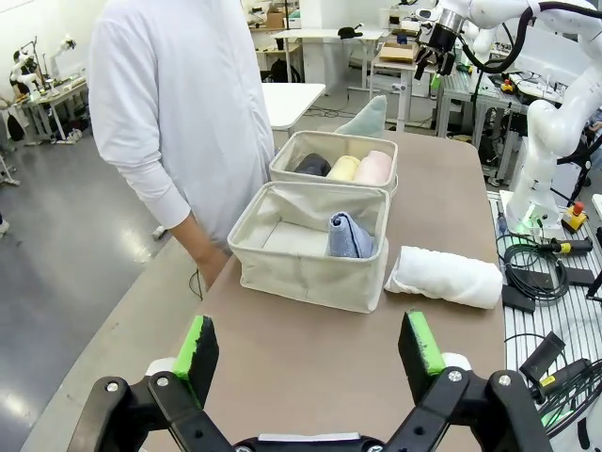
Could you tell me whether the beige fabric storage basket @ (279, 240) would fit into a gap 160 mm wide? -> no
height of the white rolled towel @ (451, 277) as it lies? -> 81 mm
